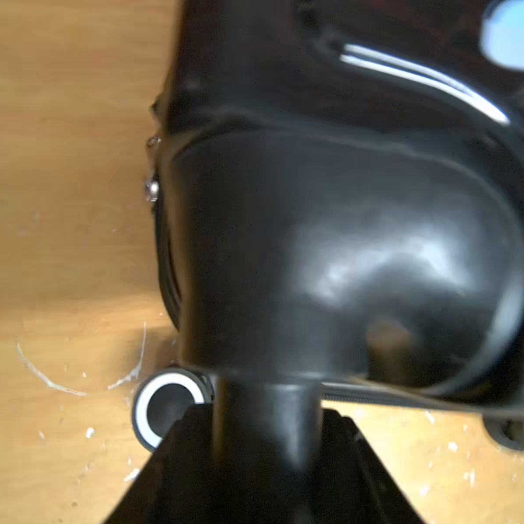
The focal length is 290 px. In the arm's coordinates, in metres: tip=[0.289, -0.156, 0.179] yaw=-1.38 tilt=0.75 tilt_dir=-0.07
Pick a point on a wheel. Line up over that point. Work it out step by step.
Wheel: pixel (174, 390)
Spot straight below the gripper: (201, 373)
Error right in the picture ≈ -0.023 m
Error up in the picture ≈ -0.006 m
Picture right, in the arm's axes = (cos(yaw), sin(yaw)) = (cos(-1.38), sin(-1.38)) = (0.190, -0.982)
Picture up, in the arm's axes = (-sin(yaw), cos(yaw)) = (0.982, 0.190)
Move = error right × picture right + error up × picture up = -0.023 × (0.190, -0.982) + (-0.006) × (0.982, 0.190) = (-0.010, 0.021) m
Goal = tip + move = (0.289, -0.156) + (-0.010, 0.021) = (0.279, -0.135) m
Distance to move = √((-0.010)² + 0.021²) = 0.023 m
Lined up before moving (within 0.02 m)? 0.023 ≥ 0.02, so no
